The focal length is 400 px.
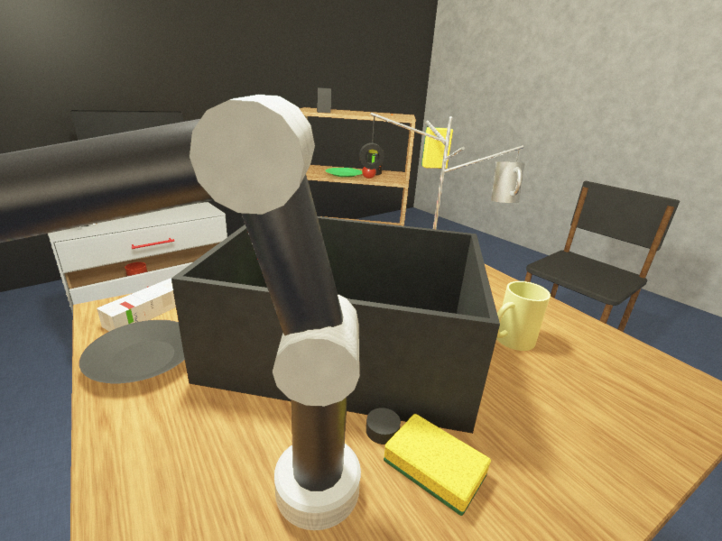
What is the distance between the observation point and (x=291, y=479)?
0.405 m

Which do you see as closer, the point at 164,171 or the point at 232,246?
the point at 164,171

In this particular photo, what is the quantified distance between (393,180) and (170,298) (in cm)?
130.9

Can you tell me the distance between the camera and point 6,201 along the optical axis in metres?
0.234

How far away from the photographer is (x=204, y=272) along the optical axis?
55.4 cm

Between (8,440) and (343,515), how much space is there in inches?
66.39

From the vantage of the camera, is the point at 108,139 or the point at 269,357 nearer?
the point at 108,139

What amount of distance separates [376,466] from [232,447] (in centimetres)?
17.4

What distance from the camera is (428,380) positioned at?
1.616 ft

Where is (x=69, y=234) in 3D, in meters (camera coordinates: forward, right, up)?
(1.520, -1.118, 0.137)

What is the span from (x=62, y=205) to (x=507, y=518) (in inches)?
19.07

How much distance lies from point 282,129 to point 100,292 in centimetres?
156.7

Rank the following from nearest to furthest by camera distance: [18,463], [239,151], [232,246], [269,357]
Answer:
[239,151] → [269,357] → [232,246] → [18,463]

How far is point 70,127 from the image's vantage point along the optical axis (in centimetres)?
227.6

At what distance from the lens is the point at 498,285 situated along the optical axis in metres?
0.909

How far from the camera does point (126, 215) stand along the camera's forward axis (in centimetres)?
26.6

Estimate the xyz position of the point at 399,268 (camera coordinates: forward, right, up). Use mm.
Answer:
(754, 73, 4)

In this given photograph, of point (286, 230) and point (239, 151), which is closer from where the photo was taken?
point (239, 151)

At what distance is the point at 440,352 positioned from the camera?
0.472 meters

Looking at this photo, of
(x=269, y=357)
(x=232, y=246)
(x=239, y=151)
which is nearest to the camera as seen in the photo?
(x=239, y=151)

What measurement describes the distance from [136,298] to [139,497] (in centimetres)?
37.4

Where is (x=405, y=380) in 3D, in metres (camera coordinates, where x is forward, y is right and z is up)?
(0.499, 0.056, -0.139)

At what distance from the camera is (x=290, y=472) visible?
1.353 ft
